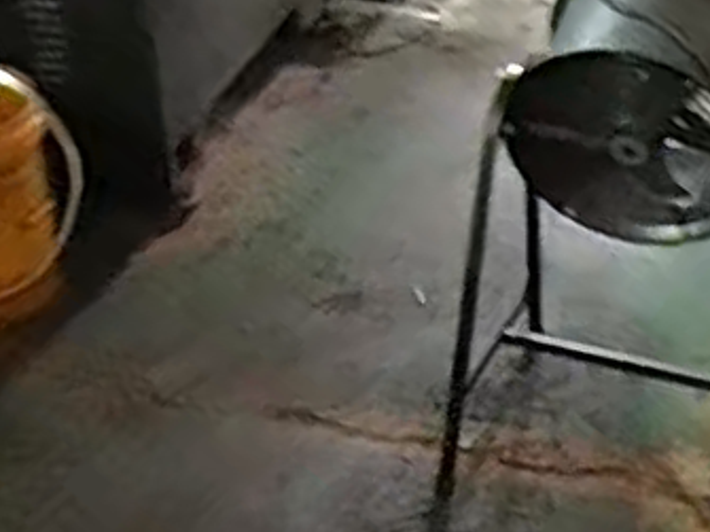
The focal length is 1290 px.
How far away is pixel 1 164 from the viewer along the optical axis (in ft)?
7.933

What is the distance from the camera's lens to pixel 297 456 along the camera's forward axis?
2191mm

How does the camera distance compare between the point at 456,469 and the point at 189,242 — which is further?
the point at 189,242

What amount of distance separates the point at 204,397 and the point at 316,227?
0.576 meters

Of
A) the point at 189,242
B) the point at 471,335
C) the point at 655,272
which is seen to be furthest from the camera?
the point at 189,242

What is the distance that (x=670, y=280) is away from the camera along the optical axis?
7.957ft

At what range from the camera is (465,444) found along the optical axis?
2192 millimetres

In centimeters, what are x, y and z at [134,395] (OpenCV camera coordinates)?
(-37.4, 22.3, 227.4)

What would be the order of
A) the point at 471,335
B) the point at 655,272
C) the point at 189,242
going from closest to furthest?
1. the point at 471,335
2. the point at 655,272
3. the point at 189,242

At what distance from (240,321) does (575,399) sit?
2.090ft

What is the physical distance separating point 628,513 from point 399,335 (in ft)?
2.059

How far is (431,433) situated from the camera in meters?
2.230

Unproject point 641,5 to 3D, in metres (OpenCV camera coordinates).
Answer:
(0.382, -0.349, 1.709)

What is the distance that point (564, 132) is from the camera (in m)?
1.793

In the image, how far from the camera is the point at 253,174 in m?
2.867

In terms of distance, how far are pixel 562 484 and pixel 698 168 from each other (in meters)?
0.602

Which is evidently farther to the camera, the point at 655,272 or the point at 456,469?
the point at 655,272

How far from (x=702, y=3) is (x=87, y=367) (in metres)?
1.228

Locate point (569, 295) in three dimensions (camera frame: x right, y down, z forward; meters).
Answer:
(0.407, 0.056, 2.431)

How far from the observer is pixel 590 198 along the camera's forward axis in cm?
182.5

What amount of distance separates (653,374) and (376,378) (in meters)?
0.509

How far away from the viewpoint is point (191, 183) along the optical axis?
289.5 cm
